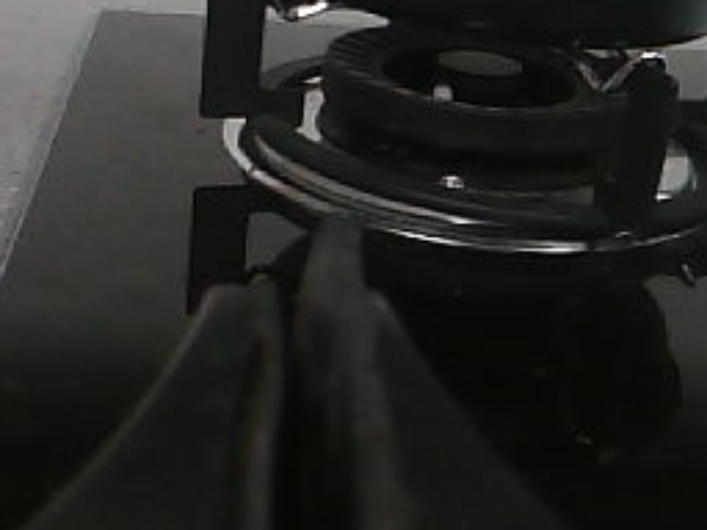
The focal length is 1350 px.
Query: i need the depth for the surface at 100,473
Result: approximately 8.8 cm
Query: What is the depth value of the surface at 622,158?
Result: approximately 40.8 cm
Query: Could you figure out which of the surface at 550,252 and the surface at 202,440 is farther away?
Result: the surface at 550,252
Query: Pick the nearer of the surface at 247,263 and the surface at 51,467.
Result: the surface at 51,467
Query: What is the direct line distance between the surface at 247,263 and the surface at 100,473?
Result: approximately 30.6 cm
Query: distance camera the surface at 691,473
Result: approximately 31.4 cm
